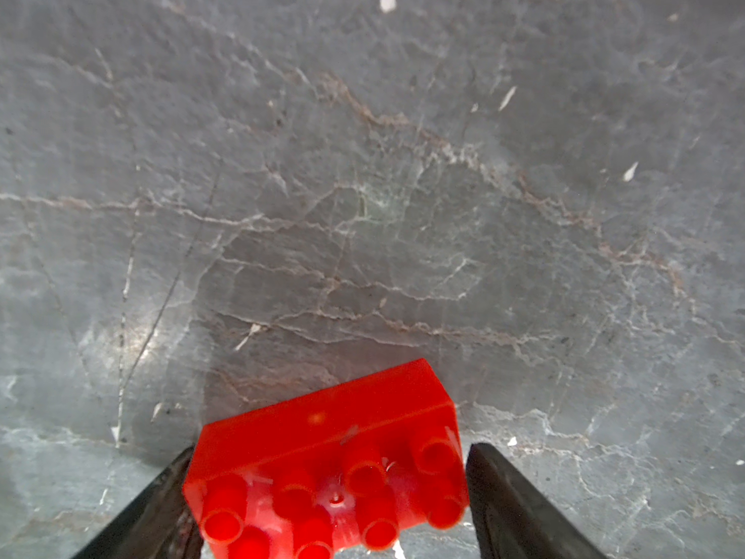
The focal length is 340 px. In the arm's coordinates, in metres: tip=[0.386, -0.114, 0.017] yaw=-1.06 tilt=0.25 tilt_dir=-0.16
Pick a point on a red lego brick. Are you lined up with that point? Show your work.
Red lego brick: at (322, 426)
Where the gripper would land: (339, 474)
Gap right in the picture: about -0.005 m
Gap up in the picture: about 0.024 m
Picture right, in the arm's axes = (cos(yaw), sin(yaw)) = (cos(-1.06), sin(-1.06)) = (0.489, -0.872)
Picture up, in the arm's axes = (-sin(yaw), cos(yaw)) = (0.872, 0.489)
Move = gap right * picture right + gap up * picture up = -0.005 * (0.489, -0.872) + 0.024 * (0.872, 0.489) = (0.018, 0.016) m
Target = tip + move = (0.386, -0.114) + (0.018, 0.016) = (0.404, -0.098) m
Distance to move = sqrt(0.018^2 + 0.016^2) = 0.024 m
Lined up (within 0.02 m)? 0.024 >= 0.02, so no
